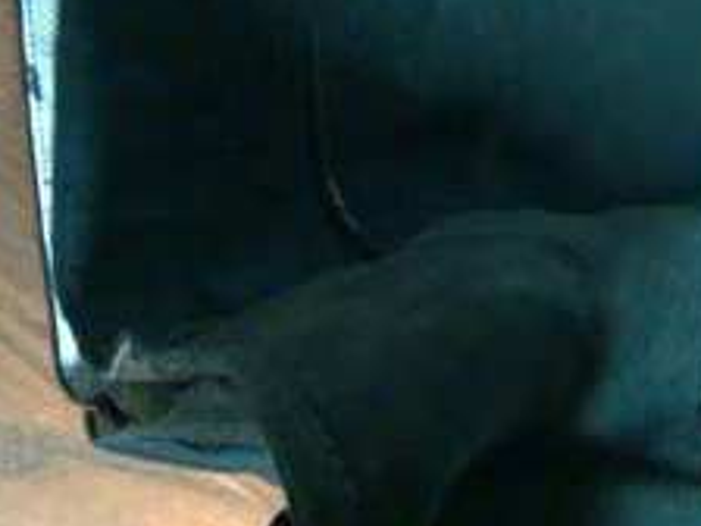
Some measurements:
farther from viewpoint the spot at pixel 248,7 vs the spot at pixel 417,524	the spot at pixel 248,7
range to the spot at pixel 248,245	340 mm
depth of the spot at pixel 167,292	322 mm
lens-to-spot at pixel 214,64 distance	335 mm
the spot at pixel 295,79 camera depth	352 mm
